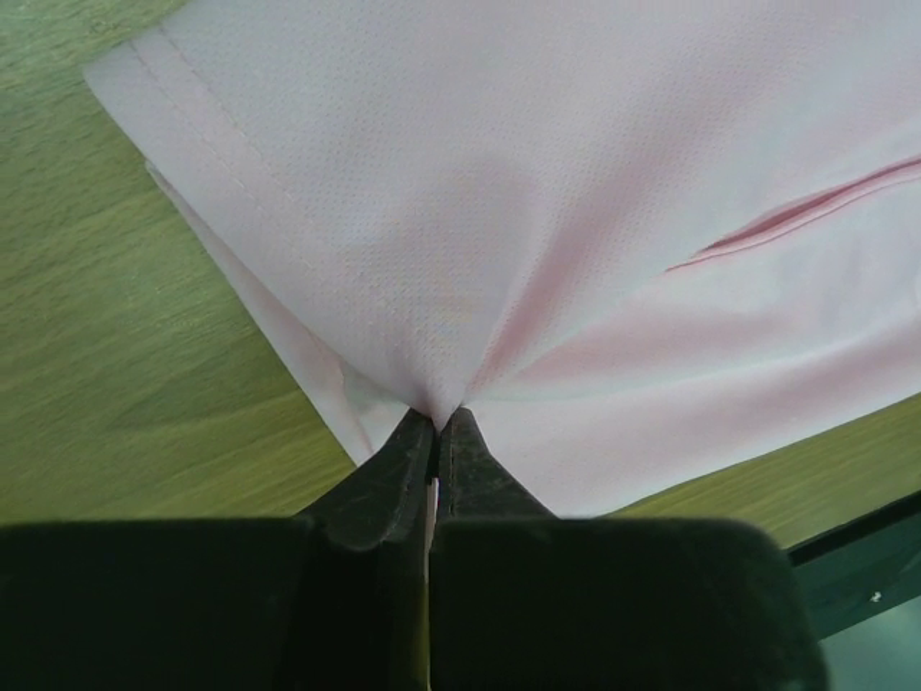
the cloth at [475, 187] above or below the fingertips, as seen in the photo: above
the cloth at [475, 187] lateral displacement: right 0.9 centimetres
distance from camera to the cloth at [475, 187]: 14.1 centimetres
